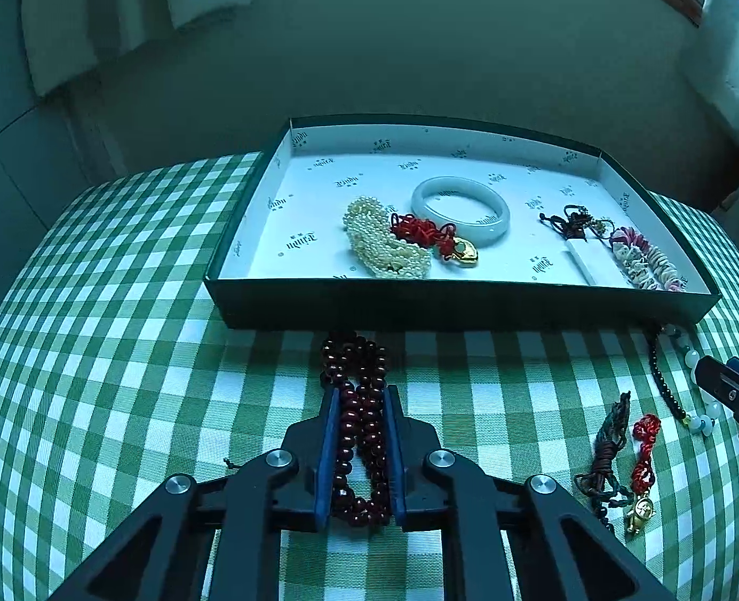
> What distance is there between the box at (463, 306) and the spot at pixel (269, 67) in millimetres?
498 millimeters
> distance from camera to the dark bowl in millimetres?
I can't see the dark bowl here.
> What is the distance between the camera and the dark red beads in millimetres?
118 millimeters
